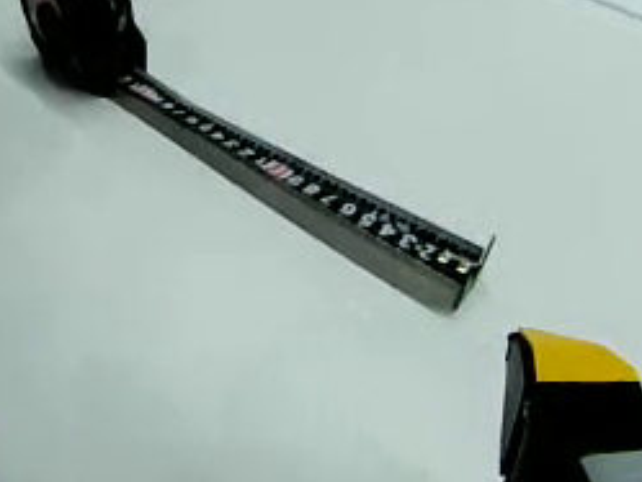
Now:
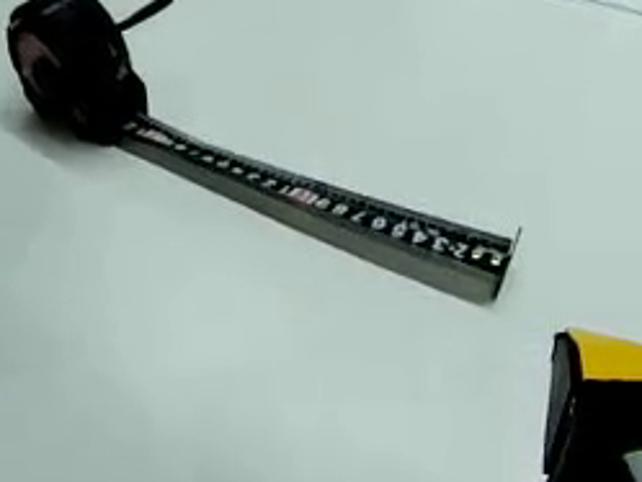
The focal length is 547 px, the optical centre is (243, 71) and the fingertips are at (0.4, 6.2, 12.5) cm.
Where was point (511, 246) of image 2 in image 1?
[482, 255]
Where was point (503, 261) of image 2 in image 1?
[470, 270]
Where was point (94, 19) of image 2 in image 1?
out of view
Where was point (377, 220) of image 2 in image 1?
[347, 206]
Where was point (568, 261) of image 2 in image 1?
[545, 279]
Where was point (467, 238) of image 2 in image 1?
[437, 239]
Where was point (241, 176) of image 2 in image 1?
[220, 142]
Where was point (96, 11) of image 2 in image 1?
out of view
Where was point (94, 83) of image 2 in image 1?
[94, 34]
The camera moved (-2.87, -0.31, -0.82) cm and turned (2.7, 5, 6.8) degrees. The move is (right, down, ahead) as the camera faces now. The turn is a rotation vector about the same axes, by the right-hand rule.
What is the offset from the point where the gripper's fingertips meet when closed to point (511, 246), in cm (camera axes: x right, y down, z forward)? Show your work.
Same point in image 1: (482, 255)
Lens distortion: too large to triangulate
Estimated depth ≈ 20.7 cm
Right of the camera ≈ 11.6 cm
Down from the camera ≈ 7.5 cm
Offset = (right, down, depth) − fingertips = (11.6, 7.5, 20.7) − (0.4, 6.2, 12.5) = (11.2, 1.3, 8.2) cm
If I closed now, would that point be between the fingertips? no
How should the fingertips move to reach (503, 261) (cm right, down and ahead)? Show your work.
Same point in image 1: (470, 270)
Lens distortion: too large to triangulate
Estimated depth ≈ 20.2 cm
Right of the camera ≈ 10.9 cm
Down from the camera ≈ 8.0 cm
Offset = (right, down, depth) − fingertips = (10.9, 8.0, 20.2) − (0.4, 6.2, 12.5) = (10.5, 1.8, 7.7) cm
If I closed now, would that point be between the fingertips? no
